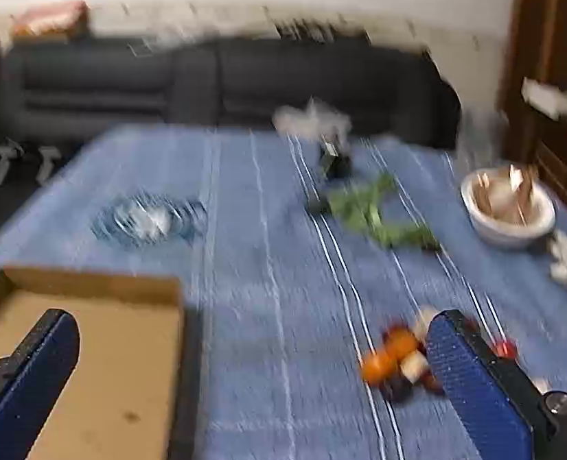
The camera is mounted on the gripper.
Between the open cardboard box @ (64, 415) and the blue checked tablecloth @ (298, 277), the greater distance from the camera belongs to the blue checked tablecloth.
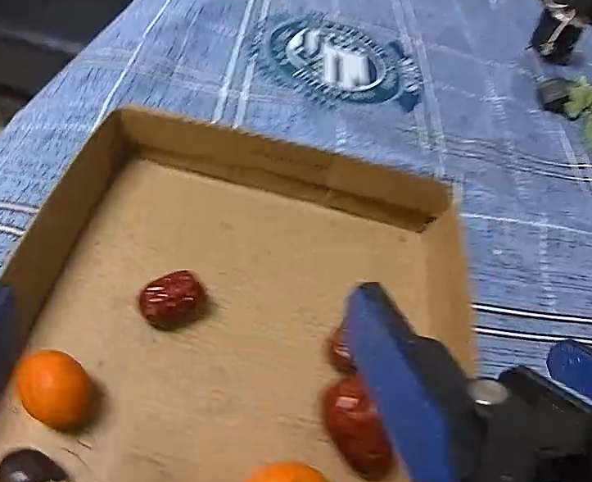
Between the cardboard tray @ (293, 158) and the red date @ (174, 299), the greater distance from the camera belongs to the cardboard tray.
